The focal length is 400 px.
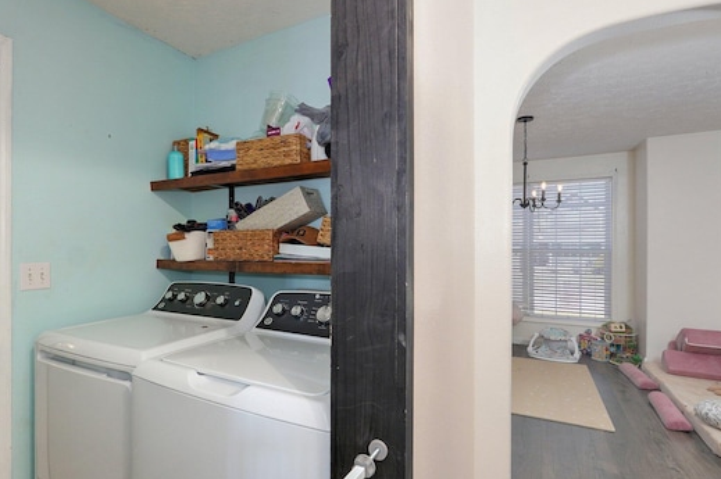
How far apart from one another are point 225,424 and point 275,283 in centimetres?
111

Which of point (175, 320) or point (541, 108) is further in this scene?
point (541, 108)

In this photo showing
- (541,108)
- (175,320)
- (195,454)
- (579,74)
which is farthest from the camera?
(541,108)

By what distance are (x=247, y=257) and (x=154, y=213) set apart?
0.74 m

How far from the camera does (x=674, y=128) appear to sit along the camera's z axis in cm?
415

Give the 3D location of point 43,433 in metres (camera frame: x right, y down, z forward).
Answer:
(-1.28, 0.78, 1.48)

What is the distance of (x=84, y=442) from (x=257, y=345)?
2.28ft

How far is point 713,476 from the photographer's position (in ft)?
7.77

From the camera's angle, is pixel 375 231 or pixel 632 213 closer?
pixel 375 231

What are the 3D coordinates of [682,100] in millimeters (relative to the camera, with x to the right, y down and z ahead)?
(2555, -1106, 3424)

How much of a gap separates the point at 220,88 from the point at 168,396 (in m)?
1.84

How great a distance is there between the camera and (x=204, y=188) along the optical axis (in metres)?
2.15

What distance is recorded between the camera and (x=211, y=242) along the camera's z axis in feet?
6.69

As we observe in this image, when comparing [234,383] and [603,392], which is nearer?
[234,383]

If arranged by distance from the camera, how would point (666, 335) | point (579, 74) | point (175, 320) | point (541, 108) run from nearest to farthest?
point (175, 320)
point (579, 74)
point (541, 108)
point (666, 335)

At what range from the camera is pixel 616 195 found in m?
5.06

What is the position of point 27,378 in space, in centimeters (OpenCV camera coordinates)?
(-142, 59, 156)

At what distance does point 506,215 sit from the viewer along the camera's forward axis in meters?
1.48

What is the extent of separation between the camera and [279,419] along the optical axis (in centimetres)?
95

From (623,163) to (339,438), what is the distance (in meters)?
5.49

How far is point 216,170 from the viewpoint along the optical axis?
1999 mm

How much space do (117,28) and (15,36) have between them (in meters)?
0.50

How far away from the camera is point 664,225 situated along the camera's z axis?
173 inches
